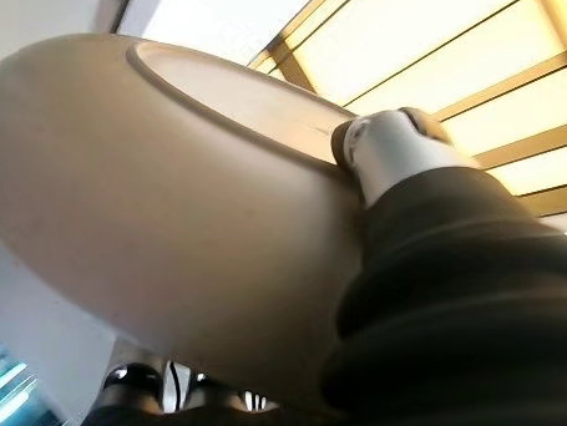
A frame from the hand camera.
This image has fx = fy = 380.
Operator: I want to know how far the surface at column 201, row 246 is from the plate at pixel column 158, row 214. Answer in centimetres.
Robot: ~1.1 cm
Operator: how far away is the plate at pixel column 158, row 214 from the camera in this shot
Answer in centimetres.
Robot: The depth is 8.1 cm.
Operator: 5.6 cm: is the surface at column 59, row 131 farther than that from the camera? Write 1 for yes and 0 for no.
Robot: 1
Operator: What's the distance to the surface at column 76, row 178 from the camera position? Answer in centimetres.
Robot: The depth is 8.0 cm.
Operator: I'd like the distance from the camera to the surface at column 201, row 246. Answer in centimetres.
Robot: Depth: 8.1 cm.
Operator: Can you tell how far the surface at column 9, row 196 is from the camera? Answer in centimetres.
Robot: Its depth is about 8.0 cm.
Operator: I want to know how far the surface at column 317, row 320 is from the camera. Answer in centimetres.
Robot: 8.1 cm.
